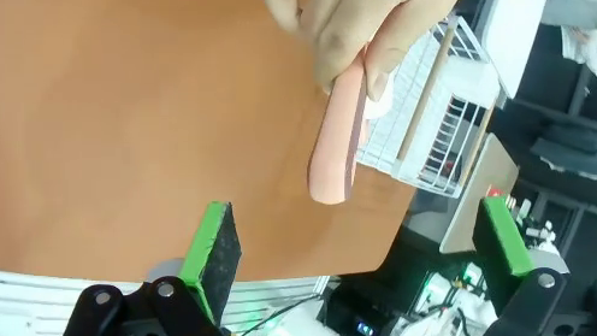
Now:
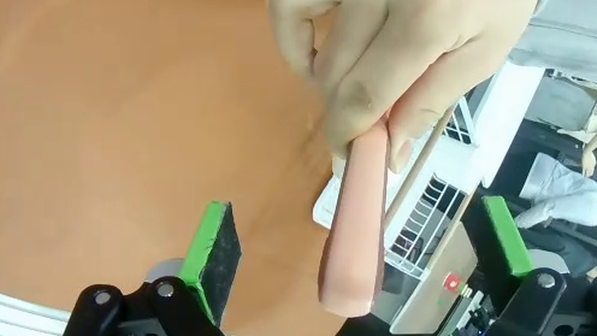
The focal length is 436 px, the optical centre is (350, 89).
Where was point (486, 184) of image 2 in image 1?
[511, 95]
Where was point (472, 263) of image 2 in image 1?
[513, 174]
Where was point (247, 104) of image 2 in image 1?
[251, 63]
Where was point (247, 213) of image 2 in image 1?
[272, 162]
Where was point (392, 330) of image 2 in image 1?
[442, 249]
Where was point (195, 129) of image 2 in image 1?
[208, 96]
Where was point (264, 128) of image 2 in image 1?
[272, 81]
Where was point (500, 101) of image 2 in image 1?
[508, 13]
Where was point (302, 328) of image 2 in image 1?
[347, 259]
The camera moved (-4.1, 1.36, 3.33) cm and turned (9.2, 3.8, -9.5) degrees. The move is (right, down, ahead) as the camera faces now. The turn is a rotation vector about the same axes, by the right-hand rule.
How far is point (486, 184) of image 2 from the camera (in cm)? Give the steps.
In image 1: (511, 95)
Lens distortion: too large to triangulate
Depth: about 154.2 cm
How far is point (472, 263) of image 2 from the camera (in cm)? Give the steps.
In image 1: (513, 174)
Lens distortion: too large to triangulate
Depth: about 247.8 cm
